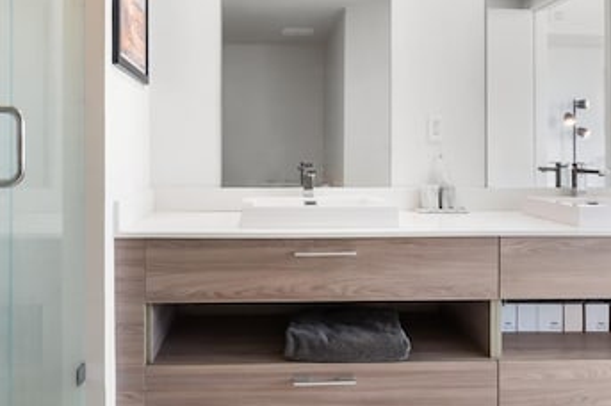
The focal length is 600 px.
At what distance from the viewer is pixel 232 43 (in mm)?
2461

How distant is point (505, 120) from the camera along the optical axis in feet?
8.59

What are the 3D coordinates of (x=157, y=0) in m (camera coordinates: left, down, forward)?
(0.62, -0.85, 2.42)

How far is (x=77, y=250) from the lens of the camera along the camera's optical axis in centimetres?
177

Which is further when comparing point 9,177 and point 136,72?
point 136,72

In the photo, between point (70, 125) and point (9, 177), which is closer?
point (9, 177)

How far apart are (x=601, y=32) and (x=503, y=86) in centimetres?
47

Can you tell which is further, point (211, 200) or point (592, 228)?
point (211, 200)

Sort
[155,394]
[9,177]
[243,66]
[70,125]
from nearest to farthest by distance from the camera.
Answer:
[9,177] → [70,125] → [155,394] → [243,66]

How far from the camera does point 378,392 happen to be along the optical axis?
204cm

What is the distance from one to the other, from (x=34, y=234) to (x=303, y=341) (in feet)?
3.04

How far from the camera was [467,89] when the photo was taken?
2.60 m

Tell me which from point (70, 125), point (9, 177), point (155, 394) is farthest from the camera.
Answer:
point (155, 394)

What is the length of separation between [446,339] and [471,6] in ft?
4.53

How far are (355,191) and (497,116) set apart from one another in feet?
2.29

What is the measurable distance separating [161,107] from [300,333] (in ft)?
3.63

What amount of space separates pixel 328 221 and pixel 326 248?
3.5 inches

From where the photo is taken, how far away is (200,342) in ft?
7.22

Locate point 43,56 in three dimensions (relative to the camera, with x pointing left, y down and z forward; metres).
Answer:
(0.70, -0.39, 1.54)

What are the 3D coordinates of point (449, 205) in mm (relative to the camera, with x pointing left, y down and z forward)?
(-589, 4, 2530)

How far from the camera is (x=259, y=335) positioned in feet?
7.53

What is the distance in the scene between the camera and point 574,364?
2.10 m

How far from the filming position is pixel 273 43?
96.5 inches
